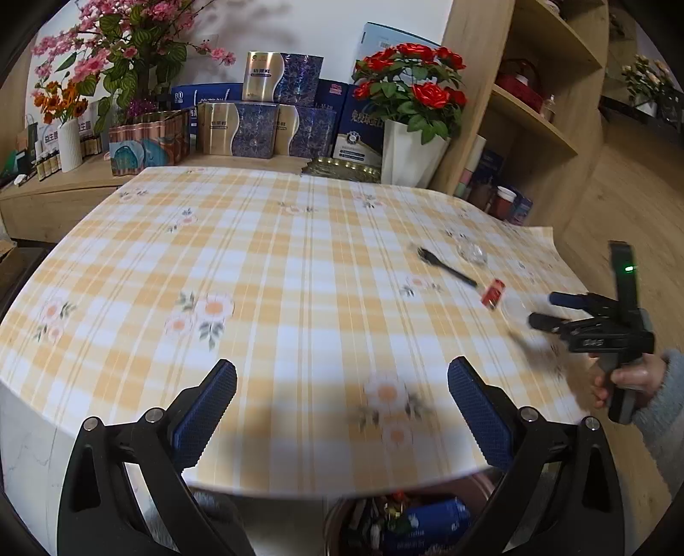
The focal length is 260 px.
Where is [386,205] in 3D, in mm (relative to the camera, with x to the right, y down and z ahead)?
(92, -156, 499)

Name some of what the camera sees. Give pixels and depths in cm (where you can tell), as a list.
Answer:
- wooden shelf (539,111)
- bin (402,526)
- vase (69,146)
- yellow checked tablecloth (257,257): 29.6 cm
- red wrapper (493,293): 34.0 cm
- black plastic fork (447,267): 36.5 cm

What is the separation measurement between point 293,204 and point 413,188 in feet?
1.126

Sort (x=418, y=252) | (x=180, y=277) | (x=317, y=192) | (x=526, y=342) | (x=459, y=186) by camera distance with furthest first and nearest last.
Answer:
1. (x=459, y=186)
2. (x=317, y=192)
3. (x=418, y=252)
4. (x=526, y=342)
5. (x=180, y=277)

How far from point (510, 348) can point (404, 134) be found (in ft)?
1.667

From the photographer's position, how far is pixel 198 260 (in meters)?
0.268

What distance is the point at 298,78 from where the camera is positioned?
554mm

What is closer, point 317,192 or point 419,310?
point 419,310

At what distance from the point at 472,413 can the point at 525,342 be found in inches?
11.34

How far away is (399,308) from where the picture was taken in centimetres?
28.4

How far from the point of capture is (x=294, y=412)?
17.4cm

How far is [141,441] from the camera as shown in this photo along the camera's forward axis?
0.048m

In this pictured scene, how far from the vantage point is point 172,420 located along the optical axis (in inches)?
2.44

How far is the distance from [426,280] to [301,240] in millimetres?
174

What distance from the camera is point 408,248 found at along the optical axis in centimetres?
38.8

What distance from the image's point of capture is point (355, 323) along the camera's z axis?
253 millimetres

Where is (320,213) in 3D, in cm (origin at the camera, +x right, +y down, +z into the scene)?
(-3.2, -11.4, 41.0)

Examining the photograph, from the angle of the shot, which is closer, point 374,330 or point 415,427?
point 415,427
